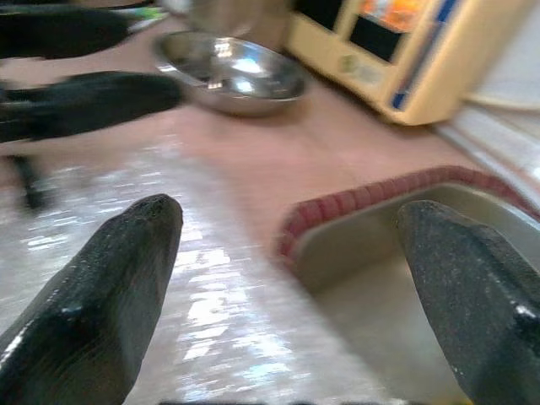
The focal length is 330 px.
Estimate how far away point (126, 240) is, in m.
0.07
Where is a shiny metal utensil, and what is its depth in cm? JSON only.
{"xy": [233, 76], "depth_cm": 38.0}
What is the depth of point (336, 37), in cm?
39.4
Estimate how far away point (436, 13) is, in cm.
30.8
